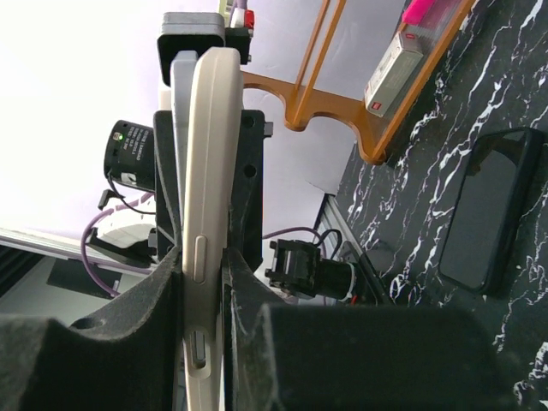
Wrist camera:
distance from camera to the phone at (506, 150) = 12.9 inches
